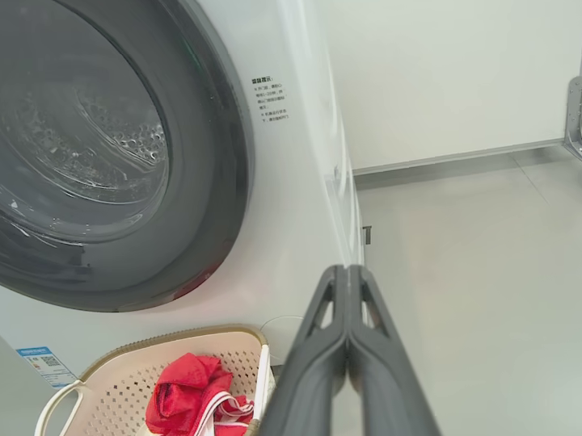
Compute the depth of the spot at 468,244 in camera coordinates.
Somewhere near 857mm.
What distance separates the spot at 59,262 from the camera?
Its depth is about 565mm.
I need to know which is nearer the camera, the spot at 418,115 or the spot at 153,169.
The spot at 153,169 is nearer.
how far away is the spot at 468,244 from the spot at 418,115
Just about 386mm.
